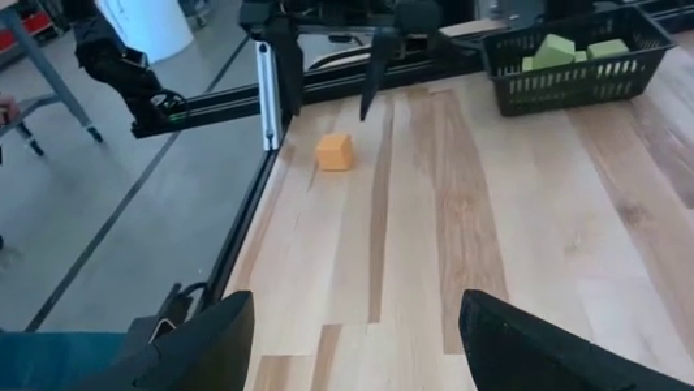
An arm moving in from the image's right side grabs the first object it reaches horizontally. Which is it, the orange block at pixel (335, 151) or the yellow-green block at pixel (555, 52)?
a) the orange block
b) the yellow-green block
b) the yellow-green block
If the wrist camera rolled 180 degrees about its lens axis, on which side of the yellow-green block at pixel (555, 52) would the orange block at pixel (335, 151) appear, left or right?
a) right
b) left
a) right
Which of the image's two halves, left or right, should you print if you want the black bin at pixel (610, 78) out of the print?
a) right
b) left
b) left
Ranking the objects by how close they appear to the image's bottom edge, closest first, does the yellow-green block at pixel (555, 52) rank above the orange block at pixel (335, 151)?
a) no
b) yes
a) no
